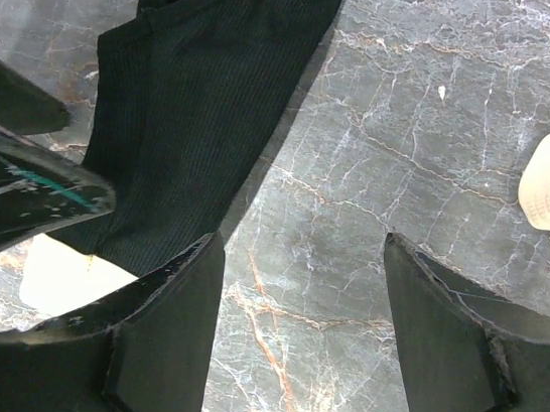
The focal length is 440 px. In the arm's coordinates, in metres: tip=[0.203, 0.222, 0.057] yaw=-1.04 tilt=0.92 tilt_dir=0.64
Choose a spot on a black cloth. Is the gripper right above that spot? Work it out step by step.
Black cloth: pixel (204, 60)
Where the gripper would land: (319, 232)
Error right in the image ~ -0.045 m
Error up in the image ~ 0.072 m
Image right, in the arm's axes = (cos(yaw), sin(yaw)) = (cos(-1.04), sin(-1.04)) = (0.506, -0.862)
Image up, in the arm's axes = (-sin(yaw), cos(yaw)) = (0.862, 0.506)
Move = error right * image right + error up * image up = -0.045 * (0.506, -0.862) + 0.072 * (0.862, 0.506) = (0.039, 0.075) m
Goal = tip + move = (0.203, 0.222) + (0.039, 0.075) = (0.242, 0.297) m
Length of the move = sqrt(0.039**2 + 0.075**2) = 0.085 m
Lined up (within 0.02 m)? 0.085 >= 0.02, so no
